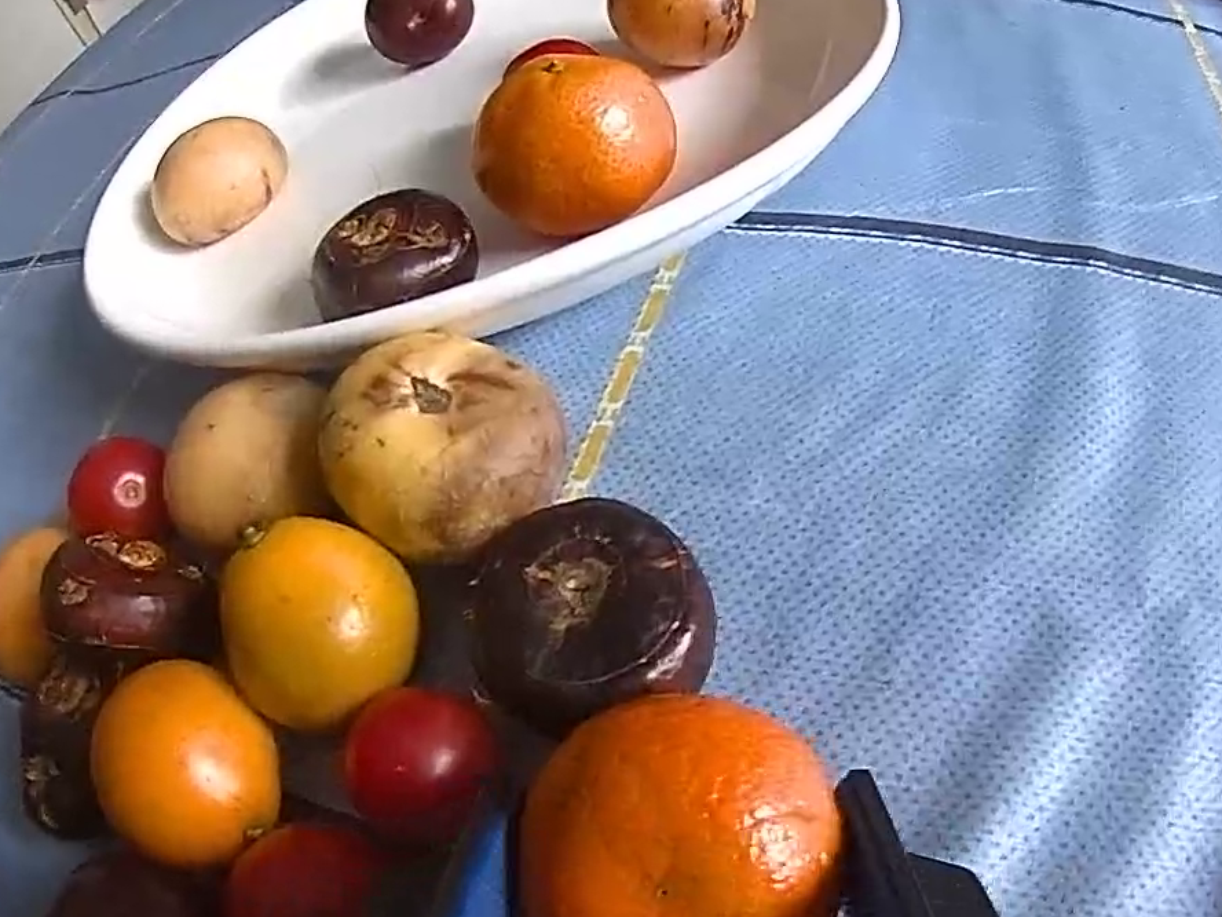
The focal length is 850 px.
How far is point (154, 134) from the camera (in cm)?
23.1
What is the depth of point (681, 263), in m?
0.195
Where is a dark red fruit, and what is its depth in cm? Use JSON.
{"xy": [414, 10], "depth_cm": 23.4}
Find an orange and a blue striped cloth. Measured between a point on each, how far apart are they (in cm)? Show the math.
Orange: at (681, 824), depth ≈ 9.9 cm
Blue striped cloth: at (1186, 452), depth ≈ 15.1 cm
Offset in the image plane ≈ 11.7 cm
Depth offset = 15.1 - 9.9 = 5.2 cm
Straight-line distance = √(offset in the image plane² + depth offset²) = √(11.7² + 5.2²) = 12.8 cm
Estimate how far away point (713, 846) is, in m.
0.098
